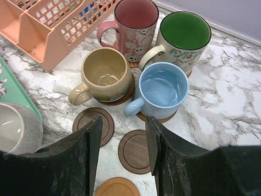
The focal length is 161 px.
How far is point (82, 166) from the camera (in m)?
0.083
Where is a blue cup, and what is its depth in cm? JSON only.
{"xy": [163, 87], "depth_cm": 37.2}
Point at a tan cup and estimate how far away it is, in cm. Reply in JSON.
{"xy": [106, 73], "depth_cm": 36.7}
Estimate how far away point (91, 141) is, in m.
0.102
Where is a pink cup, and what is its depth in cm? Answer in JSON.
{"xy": [135, 20], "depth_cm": 34.1}
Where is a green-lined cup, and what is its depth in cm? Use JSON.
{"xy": [185, 30], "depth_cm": 35.3}
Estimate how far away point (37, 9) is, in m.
0.362
